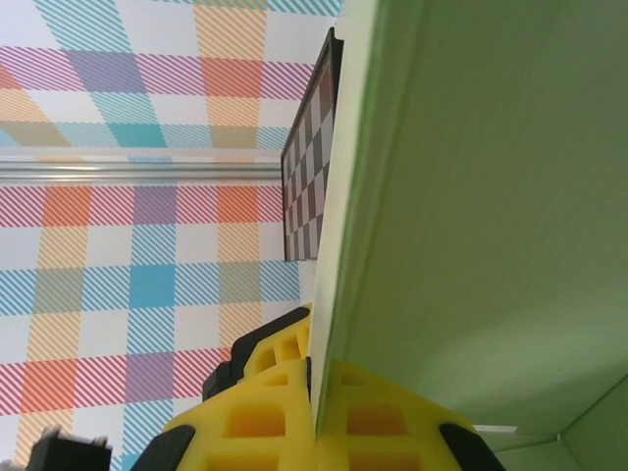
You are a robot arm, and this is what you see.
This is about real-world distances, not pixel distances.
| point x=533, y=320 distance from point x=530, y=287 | 2 cm |
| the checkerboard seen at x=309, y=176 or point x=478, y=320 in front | point x=478, y=320 |
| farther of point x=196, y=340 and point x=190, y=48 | point x=196, y=340 |
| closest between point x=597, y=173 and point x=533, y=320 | point x=597, y=173 |
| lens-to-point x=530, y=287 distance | 11 cm |
